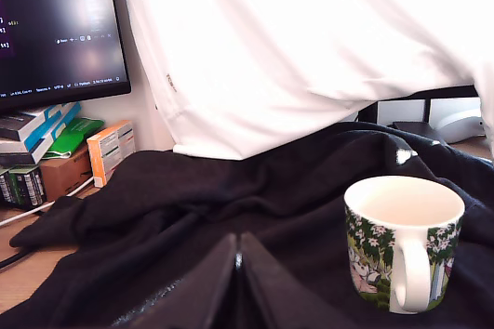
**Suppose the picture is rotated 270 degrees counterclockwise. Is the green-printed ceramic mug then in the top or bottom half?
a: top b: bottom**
b

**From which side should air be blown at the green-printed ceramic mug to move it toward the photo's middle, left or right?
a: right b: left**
a

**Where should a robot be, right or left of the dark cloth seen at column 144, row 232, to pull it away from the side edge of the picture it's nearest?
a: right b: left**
a

